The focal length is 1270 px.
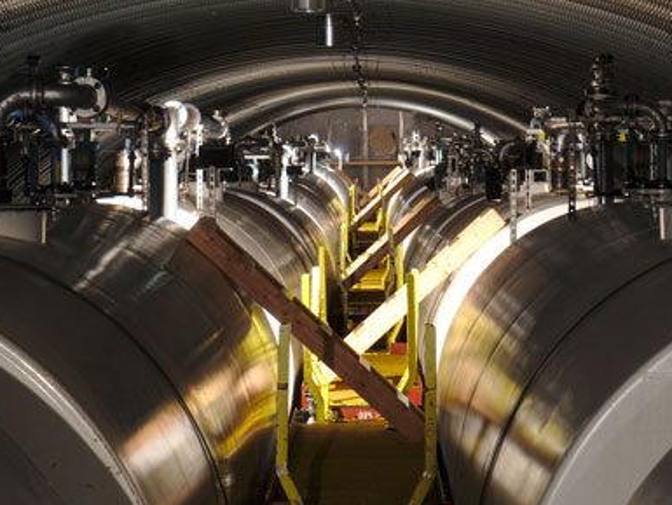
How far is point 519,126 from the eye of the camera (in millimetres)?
24813

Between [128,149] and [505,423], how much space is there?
451 cm

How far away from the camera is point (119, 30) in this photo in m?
13.4

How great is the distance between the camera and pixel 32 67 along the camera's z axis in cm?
811

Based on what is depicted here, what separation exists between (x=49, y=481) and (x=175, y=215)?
4127 mm

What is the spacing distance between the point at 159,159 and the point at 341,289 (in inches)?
362

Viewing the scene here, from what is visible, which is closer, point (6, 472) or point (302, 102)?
point (6, 472)

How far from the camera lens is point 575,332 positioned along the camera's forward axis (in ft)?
15.6

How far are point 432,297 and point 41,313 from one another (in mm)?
7109

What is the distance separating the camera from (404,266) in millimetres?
15947

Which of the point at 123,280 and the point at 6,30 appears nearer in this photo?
the point at 123,280

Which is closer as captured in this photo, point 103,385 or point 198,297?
point 103,385

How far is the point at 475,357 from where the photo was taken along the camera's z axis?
6.77 m

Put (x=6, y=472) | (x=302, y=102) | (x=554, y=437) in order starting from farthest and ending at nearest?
(x=302, y=102)
(x=554, y=437)
(x=6, y=472)

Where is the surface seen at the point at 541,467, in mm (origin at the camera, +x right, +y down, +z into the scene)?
(671, 699, 4152)

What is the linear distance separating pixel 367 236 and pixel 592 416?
25.5m

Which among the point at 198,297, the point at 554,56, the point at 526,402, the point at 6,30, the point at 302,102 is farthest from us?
the point at 302,102

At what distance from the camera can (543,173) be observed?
14998mm

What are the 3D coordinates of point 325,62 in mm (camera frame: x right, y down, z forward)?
(-164, -2977, 19729)

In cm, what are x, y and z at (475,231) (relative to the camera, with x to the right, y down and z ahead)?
(103, -15, 930)

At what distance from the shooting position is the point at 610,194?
284 inches

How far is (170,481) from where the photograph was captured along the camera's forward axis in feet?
14.9

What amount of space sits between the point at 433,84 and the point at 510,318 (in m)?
17.1
